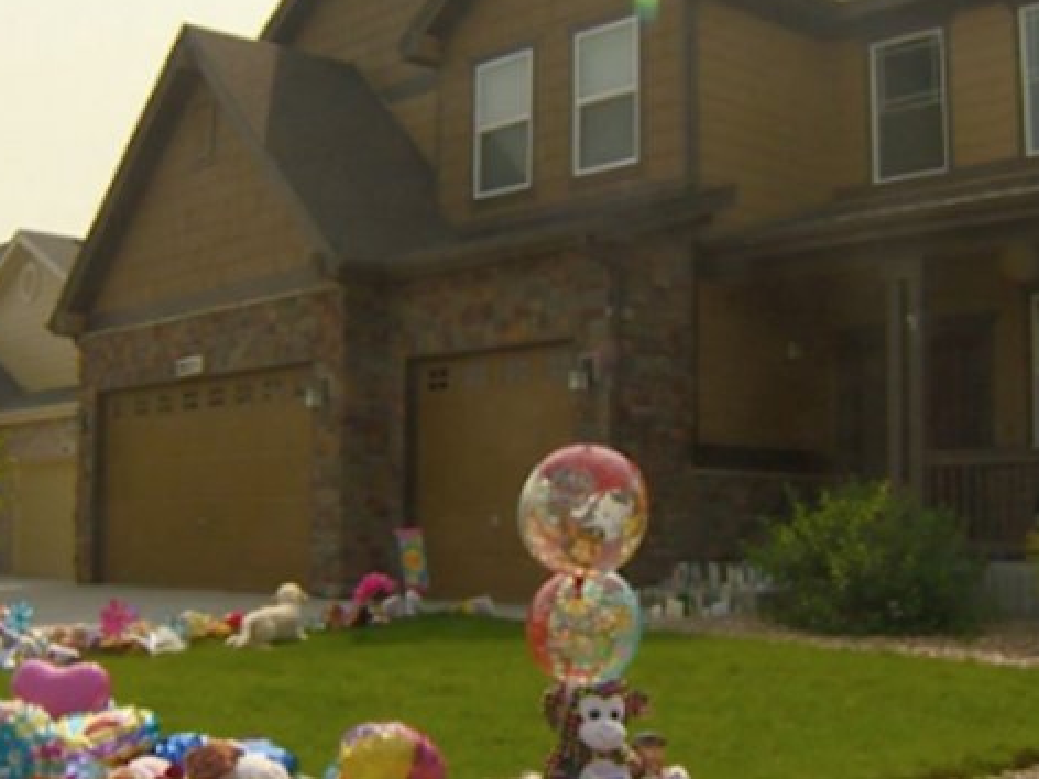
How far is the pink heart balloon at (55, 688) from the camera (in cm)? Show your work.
Edges: (10, 686), (113, 691)
Real size ~ 40.2 cm
Apparent size = sqrt((113 - 10)**2 + (691 - 686)**2) = 103 px
Focal length ~ 1600 px
Distance = focal length * real size / apparent size = 1600 * 40.2 / 103 = 624.5 cm
